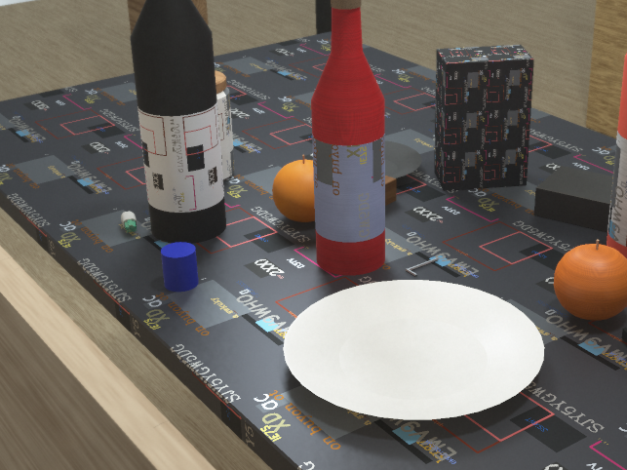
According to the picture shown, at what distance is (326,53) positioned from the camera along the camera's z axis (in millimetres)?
1894

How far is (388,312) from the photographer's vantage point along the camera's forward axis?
1.074 meters

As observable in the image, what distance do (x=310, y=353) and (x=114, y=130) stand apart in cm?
69.6

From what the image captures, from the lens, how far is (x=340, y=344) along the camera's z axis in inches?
40.49

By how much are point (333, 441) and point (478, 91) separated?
55.4cm

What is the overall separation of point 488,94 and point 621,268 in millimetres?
350

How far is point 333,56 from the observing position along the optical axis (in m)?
1.081

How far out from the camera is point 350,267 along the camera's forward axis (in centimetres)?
115.7

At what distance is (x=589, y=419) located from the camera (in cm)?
91.5

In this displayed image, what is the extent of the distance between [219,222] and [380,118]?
10.13 inches

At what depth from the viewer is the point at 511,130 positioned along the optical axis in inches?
52.06

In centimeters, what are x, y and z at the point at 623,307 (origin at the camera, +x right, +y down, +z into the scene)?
(30.1, 7.1, 103.8)

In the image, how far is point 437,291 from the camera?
3.581ft

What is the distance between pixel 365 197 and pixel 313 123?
0.094 metres

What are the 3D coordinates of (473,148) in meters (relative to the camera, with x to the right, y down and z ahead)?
(0.198, -0.107, 1.329)

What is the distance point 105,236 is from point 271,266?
21.4 centimetres

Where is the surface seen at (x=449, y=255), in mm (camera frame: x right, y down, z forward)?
(151, 23, 1194)

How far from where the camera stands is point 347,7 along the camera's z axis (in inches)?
41.51
